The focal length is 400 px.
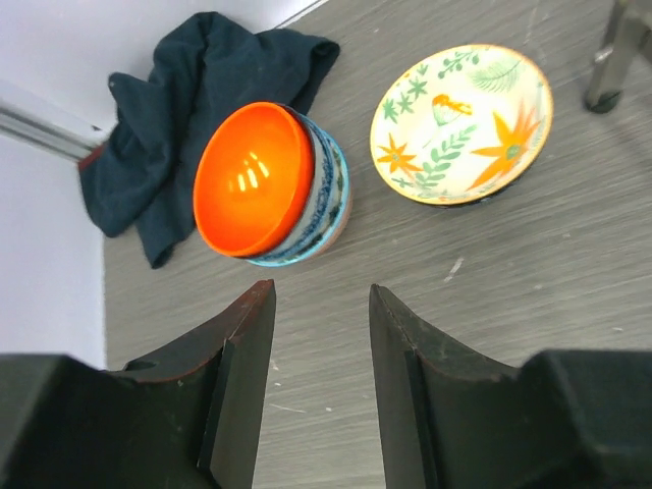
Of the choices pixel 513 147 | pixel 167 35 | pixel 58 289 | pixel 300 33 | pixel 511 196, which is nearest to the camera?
pixel 513 147

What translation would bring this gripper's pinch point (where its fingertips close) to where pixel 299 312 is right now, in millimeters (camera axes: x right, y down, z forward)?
(-23, 45, 227)

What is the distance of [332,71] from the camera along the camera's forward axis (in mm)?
416

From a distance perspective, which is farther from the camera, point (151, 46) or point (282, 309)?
point (151, 46)

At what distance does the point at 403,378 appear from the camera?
3.33 inches

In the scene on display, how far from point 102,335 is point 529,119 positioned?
519mm

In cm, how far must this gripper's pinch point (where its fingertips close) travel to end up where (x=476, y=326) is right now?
19.9

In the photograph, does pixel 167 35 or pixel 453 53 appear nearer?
pixel 453 53

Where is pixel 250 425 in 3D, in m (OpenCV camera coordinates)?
(-0.020, 0.048, 0.106)

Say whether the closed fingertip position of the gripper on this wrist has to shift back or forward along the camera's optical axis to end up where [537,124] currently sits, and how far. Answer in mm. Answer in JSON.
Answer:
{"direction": "forward", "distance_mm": 102}

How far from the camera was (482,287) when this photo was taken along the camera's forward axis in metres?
0.308

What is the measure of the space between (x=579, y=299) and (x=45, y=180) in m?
0.636

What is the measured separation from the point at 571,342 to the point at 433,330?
0.231 meters

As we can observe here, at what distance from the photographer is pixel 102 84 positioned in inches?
20.38

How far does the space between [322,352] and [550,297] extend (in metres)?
0.189

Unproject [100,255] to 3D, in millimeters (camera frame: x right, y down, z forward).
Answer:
(-305, 11, 535)

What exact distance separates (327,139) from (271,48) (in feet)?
0.577

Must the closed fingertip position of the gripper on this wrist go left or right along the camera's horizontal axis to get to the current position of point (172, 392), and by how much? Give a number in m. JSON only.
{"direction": "left", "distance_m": 0.018}

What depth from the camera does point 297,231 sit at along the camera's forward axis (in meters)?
0.278

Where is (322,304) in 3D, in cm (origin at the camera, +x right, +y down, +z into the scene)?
(-0.3, 5.3, 36.8)

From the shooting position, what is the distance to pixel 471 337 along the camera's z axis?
30.4 centimetres

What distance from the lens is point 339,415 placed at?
1.112 feet

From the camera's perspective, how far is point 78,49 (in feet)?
1.525

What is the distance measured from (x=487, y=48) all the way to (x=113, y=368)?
1.669ft

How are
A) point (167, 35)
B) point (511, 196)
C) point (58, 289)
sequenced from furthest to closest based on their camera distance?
point (58, 289)
point (167, 35)
point (511, 196)

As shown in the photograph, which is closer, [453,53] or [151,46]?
[453,53]

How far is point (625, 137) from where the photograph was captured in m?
0.284
